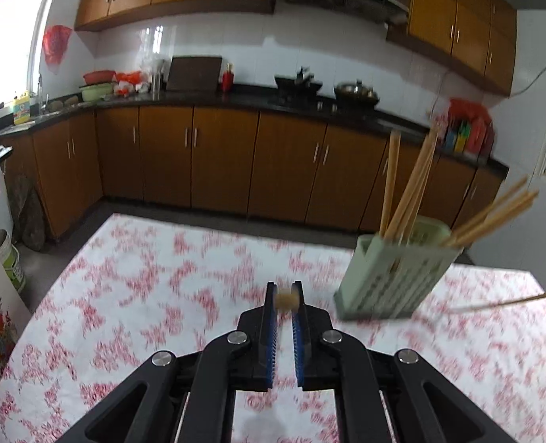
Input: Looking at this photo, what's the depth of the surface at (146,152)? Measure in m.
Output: 1.367 m from the camera.
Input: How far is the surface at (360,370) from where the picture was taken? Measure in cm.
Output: Maybe 5.9 cm.
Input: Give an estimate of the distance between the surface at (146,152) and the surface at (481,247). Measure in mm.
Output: ~2663 mm
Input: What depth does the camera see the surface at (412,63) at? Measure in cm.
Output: The surface at (412,63) sits about 143.1 cm away.
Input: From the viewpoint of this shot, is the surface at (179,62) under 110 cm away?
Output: no
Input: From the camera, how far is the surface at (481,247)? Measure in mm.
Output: It's roughly 1521 mm from the lens.
